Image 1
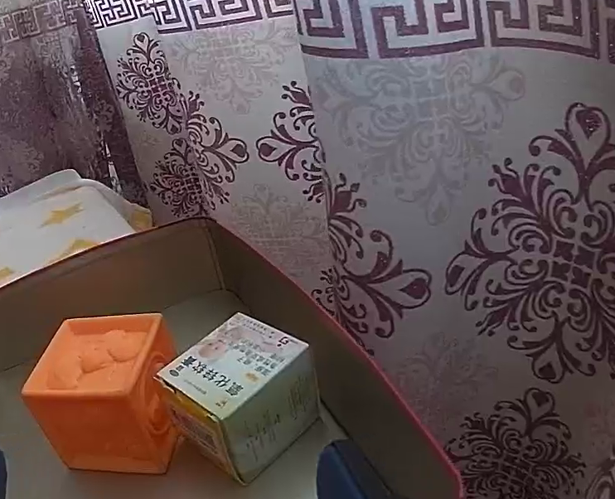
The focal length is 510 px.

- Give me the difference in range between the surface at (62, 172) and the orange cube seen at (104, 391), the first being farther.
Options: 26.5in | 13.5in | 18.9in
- 18.9in
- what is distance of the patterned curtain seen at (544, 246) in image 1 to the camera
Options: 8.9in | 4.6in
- 8.9in
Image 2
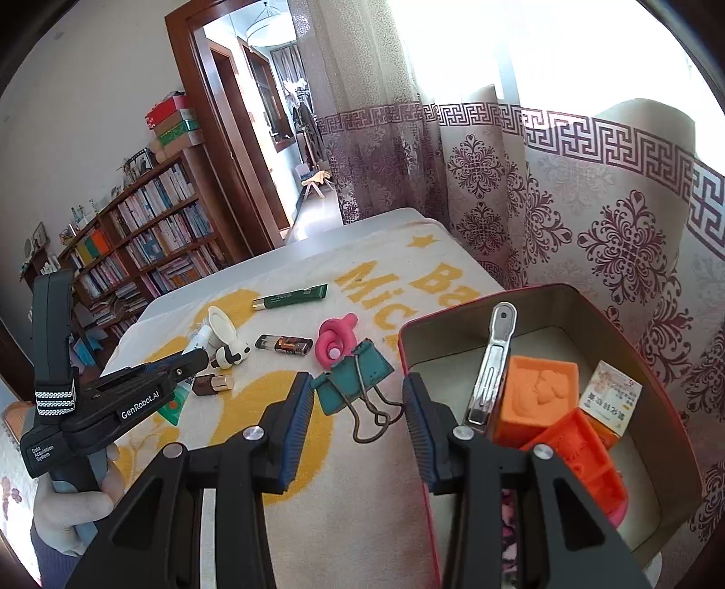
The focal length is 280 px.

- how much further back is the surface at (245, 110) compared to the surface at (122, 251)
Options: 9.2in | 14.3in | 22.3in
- 22.3in
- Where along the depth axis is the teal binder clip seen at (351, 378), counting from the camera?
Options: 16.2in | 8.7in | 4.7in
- 4.7in
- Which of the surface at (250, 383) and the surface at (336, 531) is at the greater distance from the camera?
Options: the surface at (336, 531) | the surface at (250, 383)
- the surface at (250, 383)
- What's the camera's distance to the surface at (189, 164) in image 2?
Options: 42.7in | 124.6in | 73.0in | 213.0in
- 42.7in
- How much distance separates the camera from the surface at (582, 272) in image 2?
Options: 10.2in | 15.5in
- 10.2in
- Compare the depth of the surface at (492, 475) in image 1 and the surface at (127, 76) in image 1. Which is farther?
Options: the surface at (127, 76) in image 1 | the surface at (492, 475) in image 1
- the surface at (127, 76) in image 1
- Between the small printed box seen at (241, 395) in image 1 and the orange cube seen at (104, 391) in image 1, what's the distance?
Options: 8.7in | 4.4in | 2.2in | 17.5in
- 2.2in
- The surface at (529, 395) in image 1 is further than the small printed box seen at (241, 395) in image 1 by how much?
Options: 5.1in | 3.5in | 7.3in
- 3.5in
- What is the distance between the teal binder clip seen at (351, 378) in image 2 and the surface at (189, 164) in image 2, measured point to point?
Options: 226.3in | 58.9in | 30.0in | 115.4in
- 58.9in
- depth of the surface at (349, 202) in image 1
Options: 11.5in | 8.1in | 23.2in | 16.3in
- 8.1in
